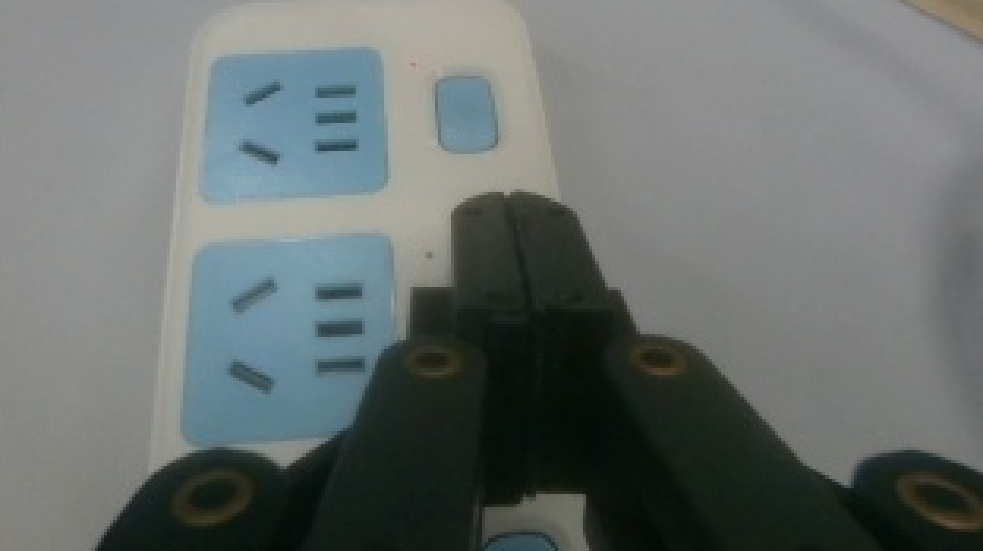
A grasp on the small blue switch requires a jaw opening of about 12 millimeters.
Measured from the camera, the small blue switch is 135 millimeters away.
